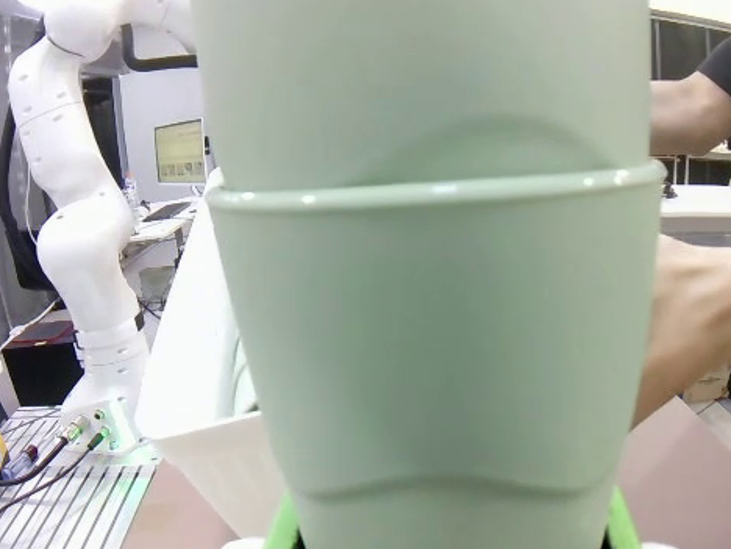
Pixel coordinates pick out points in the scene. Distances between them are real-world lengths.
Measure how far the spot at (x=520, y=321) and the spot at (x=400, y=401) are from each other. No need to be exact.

About 2 cm, straight-line.

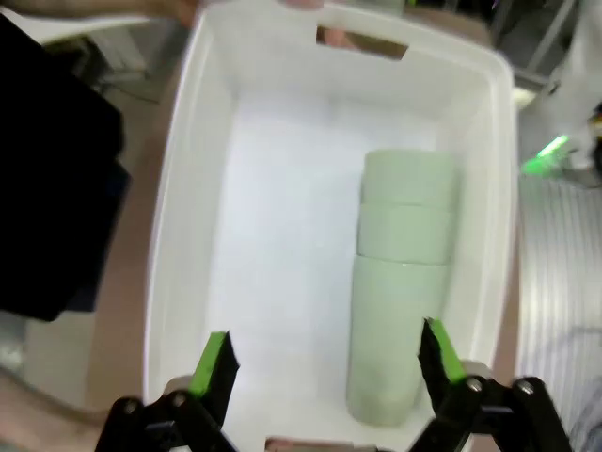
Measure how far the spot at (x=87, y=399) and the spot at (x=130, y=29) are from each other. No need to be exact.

About 178 cm, straight-line.

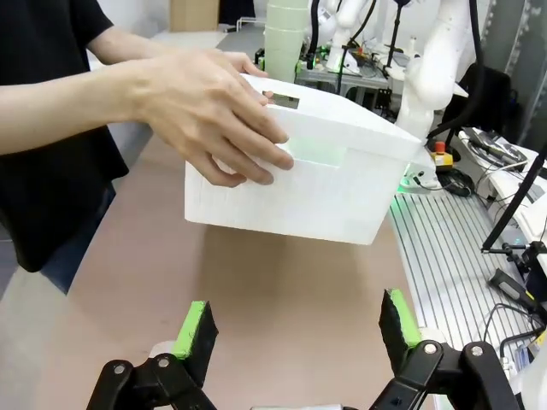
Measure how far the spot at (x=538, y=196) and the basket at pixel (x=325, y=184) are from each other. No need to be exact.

About 105 cm, straight-line.

